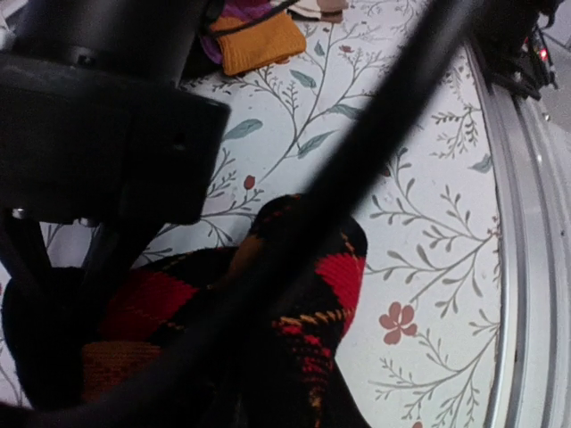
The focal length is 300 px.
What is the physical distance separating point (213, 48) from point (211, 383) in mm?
170

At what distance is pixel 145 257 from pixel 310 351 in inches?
3.46

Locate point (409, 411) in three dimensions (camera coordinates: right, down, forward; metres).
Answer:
(0.053, 0.083, 0.099)

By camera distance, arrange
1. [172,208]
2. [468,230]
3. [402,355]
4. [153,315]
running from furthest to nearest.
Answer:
1. [468,230]
2. [402,355]
3. [153,315]
4. [172,208]

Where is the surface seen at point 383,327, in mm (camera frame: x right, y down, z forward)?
(42, 49, 116)

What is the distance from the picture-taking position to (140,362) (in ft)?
0.25

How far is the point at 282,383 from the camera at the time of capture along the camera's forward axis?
0.06 metres

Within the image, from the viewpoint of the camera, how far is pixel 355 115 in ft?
0.57

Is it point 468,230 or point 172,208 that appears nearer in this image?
point 172,208

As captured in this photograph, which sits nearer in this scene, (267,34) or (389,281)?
(389,281)

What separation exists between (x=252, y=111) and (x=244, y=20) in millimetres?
69

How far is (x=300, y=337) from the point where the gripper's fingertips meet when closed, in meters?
0.03

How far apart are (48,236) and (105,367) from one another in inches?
3.32

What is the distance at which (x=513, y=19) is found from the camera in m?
0.20

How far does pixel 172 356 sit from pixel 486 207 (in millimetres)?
173

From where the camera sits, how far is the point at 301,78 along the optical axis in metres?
0.19

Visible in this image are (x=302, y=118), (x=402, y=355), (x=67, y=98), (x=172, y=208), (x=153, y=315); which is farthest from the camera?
(x=302, y=118)

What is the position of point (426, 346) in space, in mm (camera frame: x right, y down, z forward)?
(62, 59, 113)

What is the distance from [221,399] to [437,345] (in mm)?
99

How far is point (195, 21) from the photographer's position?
0.07m

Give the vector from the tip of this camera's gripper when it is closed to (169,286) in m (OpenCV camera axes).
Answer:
(-0.038, -0.026, 0.001)

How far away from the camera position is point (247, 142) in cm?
15.6

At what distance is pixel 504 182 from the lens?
0.16m

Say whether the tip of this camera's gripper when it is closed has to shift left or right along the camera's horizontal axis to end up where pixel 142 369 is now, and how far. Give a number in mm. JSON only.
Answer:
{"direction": "left", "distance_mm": 42}

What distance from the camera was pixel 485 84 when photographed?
21.3cm

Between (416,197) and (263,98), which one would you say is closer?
(416,197)

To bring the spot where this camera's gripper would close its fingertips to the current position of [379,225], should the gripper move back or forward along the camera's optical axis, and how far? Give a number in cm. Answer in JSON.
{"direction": "forward", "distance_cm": 4.5}
